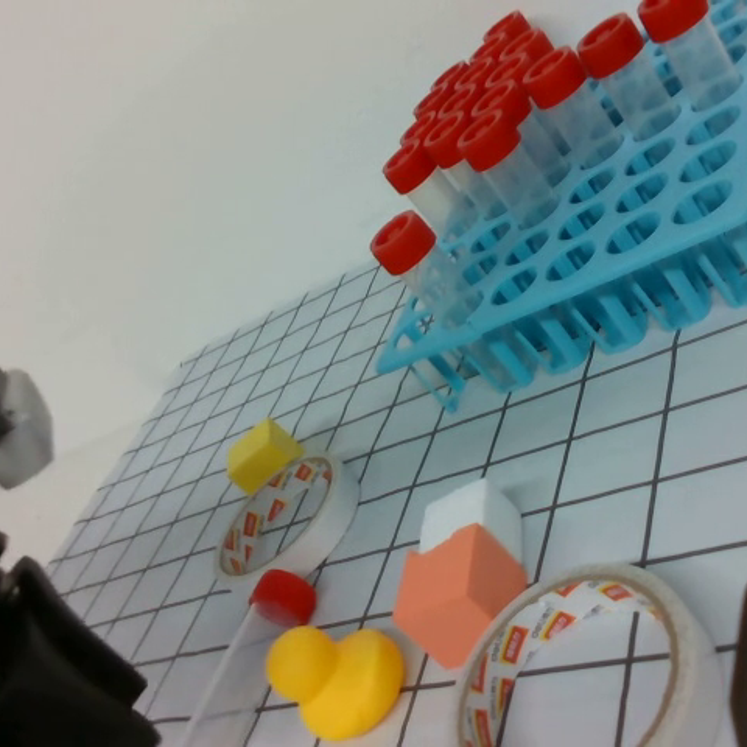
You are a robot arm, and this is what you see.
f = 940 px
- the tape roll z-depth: 323 millimetres
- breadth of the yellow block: 45 millimetres
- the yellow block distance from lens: 560 millimetres
